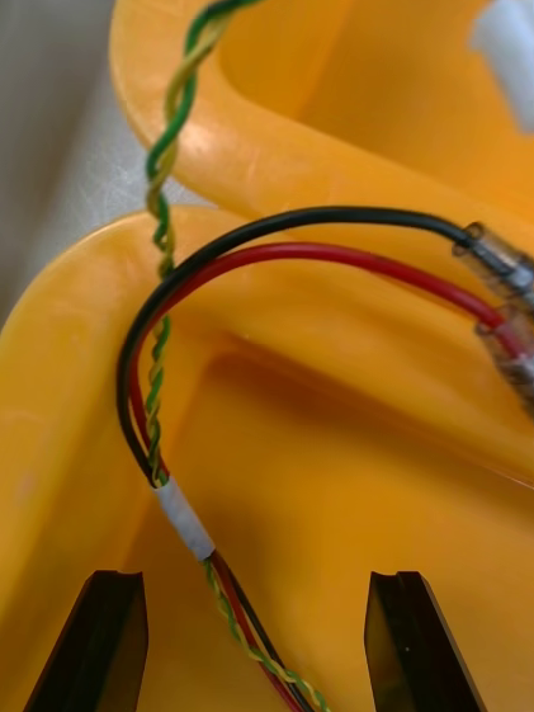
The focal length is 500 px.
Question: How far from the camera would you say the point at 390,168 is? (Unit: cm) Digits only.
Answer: 6.7

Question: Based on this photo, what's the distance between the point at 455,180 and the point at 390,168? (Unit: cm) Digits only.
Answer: 7.5

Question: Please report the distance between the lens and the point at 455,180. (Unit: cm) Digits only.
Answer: 13.1

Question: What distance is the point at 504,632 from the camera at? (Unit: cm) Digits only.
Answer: 13.0

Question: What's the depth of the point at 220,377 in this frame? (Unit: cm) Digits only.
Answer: 13.3

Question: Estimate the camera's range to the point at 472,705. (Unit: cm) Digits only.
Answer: 7.2

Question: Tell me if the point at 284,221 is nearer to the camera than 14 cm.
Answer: yes

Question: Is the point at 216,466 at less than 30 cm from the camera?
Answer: yes

